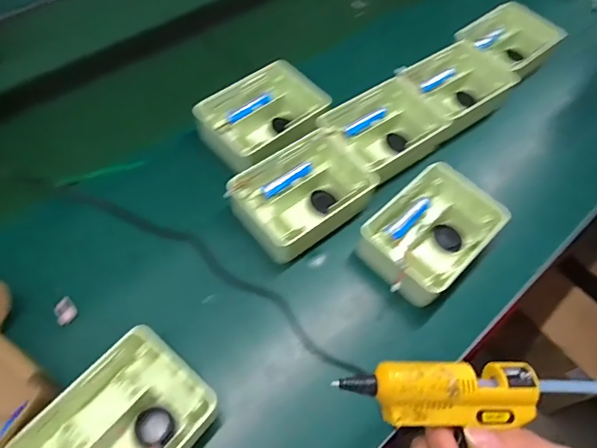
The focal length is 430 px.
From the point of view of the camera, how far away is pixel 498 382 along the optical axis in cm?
30.6

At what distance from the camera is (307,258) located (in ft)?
1.61

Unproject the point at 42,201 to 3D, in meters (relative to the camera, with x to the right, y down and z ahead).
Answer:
(-0.303, -0.027, 0.513)

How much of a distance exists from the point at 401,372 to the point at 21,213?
0.47 meters

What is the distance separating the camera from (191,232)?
496 millimetres

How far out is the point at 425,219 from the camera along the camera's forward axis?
0.50 metres

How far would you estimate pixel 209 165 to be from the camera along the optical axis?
560 mm

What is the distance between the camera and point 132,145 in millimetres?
621

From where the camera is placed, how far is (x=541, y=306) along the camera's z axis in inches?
38.59

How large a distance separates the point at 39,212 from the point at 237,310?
26.5cm

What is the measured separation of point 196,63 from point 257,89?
11.9 centimetres

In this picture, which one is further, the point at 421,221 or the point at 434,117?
the point at 434,117

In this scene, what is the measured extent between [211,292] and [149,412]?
12.8cm

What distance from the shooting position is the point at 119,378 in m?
0.40

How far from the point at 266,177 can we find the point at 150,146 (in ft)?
0.73

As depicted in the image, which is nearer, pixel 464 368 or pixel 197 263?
pixel 464 368

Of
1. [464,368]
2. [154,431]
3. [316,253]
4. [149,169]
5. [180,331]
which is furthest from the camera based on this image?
[149,169]

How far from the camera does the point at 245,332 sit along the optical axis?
0.44 m

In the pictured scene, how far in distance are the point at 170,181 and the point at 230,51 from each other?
0.23m

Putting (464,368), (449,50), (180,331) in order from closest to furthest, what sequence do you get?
1. (464,368)
2. (180,331)
3. (449,50)

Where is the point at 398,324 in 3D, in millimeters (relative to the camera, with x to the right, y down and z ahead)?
(111, 112, 481)

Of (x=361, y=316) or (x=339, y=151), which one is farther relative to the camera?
(x=339, y=151)

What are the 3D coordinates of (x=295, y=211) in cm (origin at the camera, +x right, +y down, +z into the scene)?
(-0.3, -1.5, 49.9)
